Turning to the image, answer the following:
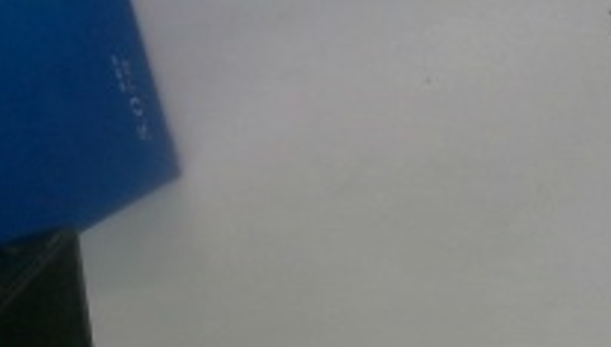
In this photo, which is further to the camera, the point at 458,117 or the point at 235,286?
the point at 235,286

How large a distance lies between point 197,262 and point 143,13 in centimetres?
10.8

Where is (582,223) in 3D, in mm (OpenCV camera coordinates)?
(115, 21, 264)

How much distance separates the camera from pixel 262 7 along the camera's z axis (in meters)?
0.261

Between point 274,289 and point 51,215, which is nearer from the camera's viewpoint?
point 51,215

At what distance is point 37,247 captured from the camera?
0.297ft

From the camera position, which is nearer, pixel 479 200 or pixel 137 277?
pixel 479 200

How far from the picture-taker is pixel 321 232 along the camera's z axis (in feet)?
0.903

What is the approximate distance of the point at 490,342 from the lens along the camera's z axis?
276mm

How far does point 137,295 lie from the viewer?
28.9 cm

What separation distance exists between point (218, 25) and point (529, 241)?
15.7cm

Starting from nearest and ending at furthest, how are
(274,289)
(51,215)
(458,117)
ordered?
(51,215)
(458,117)
(274,289)

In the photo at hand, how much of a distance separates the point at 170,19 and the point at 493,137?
0.140m

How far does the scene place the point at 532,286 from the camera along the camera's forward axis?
27.0 centimetres

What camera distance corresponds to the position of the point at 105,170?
0.207 metres

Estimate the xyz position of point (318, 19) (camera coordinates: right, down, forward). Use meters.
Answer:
(0.005, -0.061, 0.260)

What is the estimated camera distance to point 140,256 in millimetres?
285

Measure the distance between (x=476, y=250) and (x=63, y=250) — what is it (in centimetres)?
20.9

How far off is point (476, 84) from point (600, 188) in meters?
0.067

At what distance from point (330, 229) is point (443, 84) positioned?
7.6 centimetres

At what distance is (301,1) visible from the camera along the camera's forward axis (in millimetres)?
259

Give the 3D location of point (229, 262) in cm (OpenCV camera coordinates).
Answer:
(-3.3, 4.0, 28.2)

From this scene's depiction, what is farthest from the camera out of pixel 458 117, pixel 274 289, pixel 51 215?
pixel 274 289
